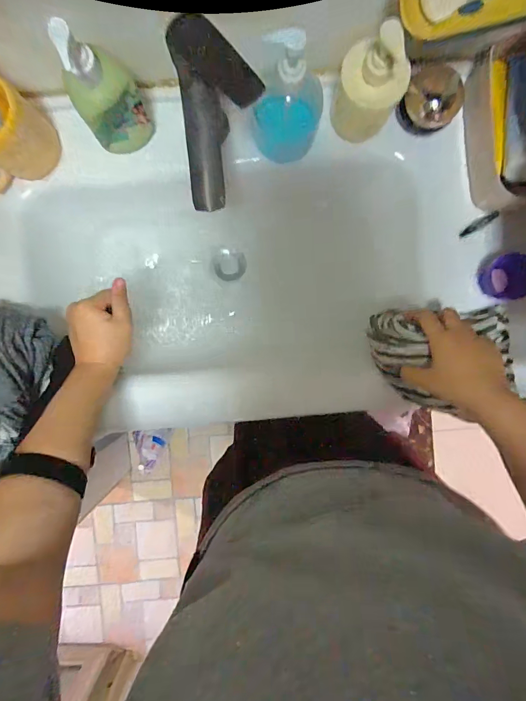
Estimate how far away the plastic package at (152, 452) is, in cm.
122.3
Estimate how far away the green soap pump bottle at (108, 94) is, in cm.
39.8
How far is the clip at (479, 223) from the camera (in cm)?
49.5
